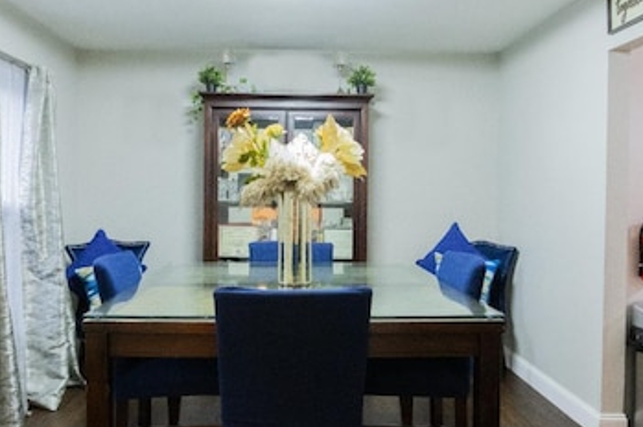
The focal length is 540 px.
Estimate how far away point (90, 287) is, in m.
3.104
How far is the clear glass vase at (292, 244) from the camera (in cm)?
218.2
